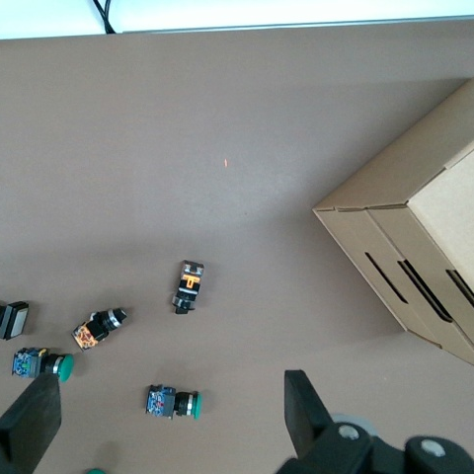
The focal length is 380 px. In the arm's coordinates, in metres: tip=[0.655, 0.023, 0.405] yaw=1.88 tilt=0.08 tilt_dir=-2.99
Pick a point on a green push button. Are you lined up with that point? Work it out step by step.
Green push button: pixel (174, 401)
Where the gripper would land: (184, 271)
Offset right in the image ≈ -0.018 m
Offset up in the image ≈ -0.192 m
Image right, in the arm's axes = (cos(yaw), sin(yaw)) = (cos(1.88), sin(1.88)) = (-0.304, 0.953)
Image up, in the arm's axes = (-sin(yaw), cos(yaw)) = (-0.953, -0.304)
Move = offset right × image right + offset up × image up = -0.018 × (-0.304, 0.953) + (-0.192) × (-0.953, -0.304) = (0.188, 0.041) m
Target = tip + move = (0.655, 0.023) + (0.188, 0.041) = (0.843, 0.064) m
Length of the move = √(0.188² + 0.041²) = 0.192 m
Lined up (within 0.02 m)? 0.192 ≥ 0.02, so no
